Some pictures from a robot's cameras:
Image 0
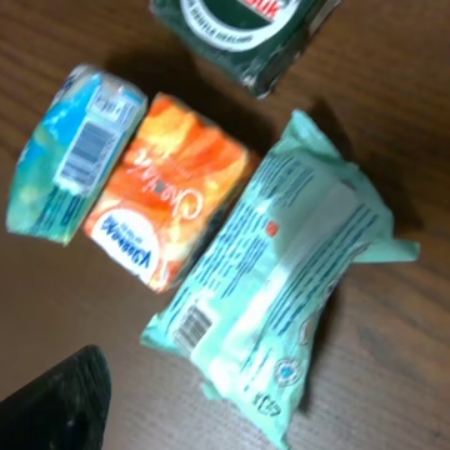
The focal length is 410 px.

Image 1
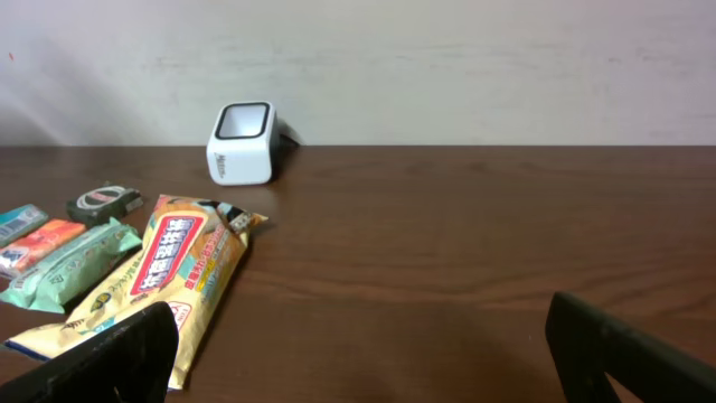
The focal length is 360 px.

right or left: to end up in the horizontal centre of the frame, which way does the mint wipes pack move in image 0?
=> left
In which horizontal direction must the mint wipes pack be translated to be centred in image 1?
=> right
